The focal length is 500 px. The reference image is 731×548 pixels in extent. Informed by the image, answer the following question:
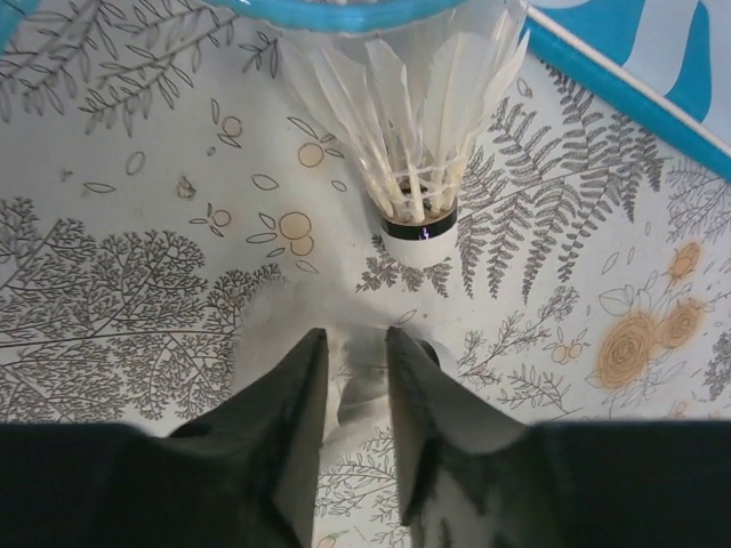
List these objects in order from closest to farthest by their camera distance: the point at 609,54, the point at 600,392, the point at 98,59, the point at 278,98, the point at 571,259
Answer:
the point at 98,59
the point at 278,98
the point at 609,54
the point at 571,259
the point at 600,392

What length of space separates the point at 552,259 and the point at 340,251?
0.101 meters

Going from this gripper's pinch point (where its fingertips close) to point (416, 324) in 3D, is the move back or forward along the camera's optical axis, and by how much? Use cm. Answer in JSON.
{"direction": "forward", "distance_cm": 5.2}

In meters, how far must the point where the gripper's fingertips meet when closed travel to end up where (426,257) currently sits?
0.039

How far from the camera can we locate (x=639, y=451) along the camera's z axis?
3.3 cm

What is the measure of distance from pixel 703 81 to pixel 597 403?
16.2 centimetres

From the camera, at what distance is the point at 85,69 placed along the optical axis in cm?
13.1

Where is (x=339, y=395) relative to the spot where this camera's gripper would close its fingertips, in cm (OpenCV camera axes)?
(-0.8, 2.8, 4.7)

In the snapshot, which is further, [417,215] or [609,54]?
[609,54]

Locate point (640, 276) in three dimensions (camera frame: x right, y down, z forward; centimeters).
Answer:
(13.8, 0.1, 24.8)

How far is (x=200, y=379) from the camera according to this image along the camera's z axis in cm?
17.1

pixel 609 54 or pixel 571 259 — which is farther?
pixel 571 259

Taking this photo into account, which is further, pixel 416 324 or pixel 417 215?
pixel 416 324

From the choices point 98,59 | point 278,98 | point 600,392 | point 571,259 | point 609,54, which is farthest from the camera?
point 600,392

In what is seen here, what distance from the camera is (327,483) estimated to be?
0.680 feet

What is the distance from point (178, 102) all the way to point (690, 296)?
271 millimetres

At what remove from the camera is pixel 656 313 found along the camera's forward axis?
0.262m

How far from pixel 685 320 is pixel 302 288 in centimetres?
22.5

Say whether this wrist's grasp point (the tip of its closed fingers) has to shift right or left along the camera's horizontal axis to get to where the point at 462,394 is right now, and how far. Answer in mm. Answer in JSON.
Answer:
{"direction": "right", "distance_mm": 21}

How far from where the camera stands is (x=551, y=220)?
21.3cm

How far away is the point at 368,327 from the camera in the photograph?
19.2 centimetres

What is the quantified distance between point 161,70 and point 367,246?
0.086 m

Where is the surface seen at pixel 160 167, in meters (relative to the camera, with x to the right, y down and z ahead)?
(-0.061, -0.032, 0.146)

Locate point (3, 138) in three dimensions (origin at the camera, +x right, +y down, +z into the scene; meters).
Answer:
(-0.096, -0.036, 0.129)

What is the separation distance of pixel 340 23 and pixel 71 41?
0.071 m

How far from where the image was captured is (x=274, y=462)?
0.221 feet

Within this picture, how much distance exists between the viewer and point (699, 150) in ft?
0.725
